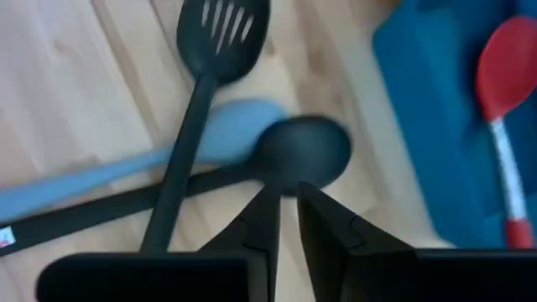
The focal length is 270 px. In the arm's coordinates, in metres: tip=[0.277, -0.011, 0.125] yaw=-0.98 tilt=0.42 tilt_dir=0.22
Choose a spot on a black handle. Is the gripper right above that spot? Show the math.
Black handle: at (157, 237)
Going straight down, the gripper lands at: (256, 175)
Offset right in the picture ≈ -0.077 m
Offset up in the picture ≈ -0.046 m
Picture right, in the arm's axes = (cos(yaw), sin(yaw)) = (cos(-0.98), sin(-0.98)) = (0.557, -0.830)
Picture up, in the arm's axes = (-sin(yaw), cos(yaw)) = (0.830, 0.557)
Move = offset right * picture right + offset up * picture up = -0.077 * (0.557, -0.830) + (-0.046) * (0.830, 0.557) = (-0.081, 0.038) m
New position = tip + move = (0.277, -0.011) + (-0.081, 0.038) = (0.196, 0.027) m
Distance to move = sqrt((-0.081)^2 + 0.038^2) = 0.089 m
Lined up (within 0.02 m)? 0.089 >= 0.02, so no
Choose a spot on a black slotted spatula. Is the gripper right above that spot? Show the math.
Black slotted spatula: at (222, 26)
Going straight down, the gripper lands at: (256, 175)
Offset right in the picture ≈ -0.029 m
Offset up in the picture ≈ 0.127 m
Picture right, in the arm's axes = (cos(yaw), sin(yaw)) = (cos(-0.98), sin(-0.98)) = (0.557, -0.830)
Picture up, in the arm's axes = (-sin(yaw), cos(yaw)) = (0.830, 0.557)
Move = offset right * picture right + offset up * picture up = -0.029 * (0.557, -0.830) + 0.127 * (0.830, 0.557) = (0.089, 0.095) m
New position = tip + move = (0.277, -0.011) + (0.089, 0.095) = (0.366, 0.084) m
Distance to move = sqrt(0.089^2 + 0.095^2) = 0.130 m
Lined up (within 0.02 m)? 0.130 >= 0.02, so no
